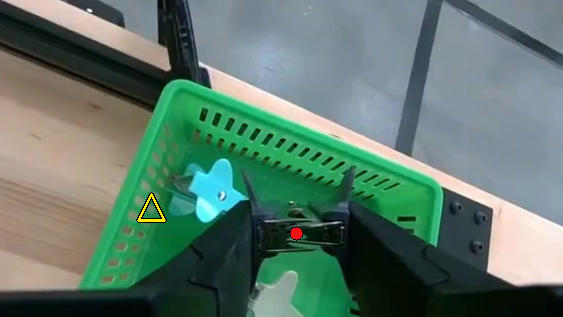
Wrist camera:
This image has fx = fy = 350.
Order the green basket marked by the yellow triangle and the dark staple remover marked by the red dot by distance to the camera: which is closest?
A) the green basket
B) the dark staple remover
B
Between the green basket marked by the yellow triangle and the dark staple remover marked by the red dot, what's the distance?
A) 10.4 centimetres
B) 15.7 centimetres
A
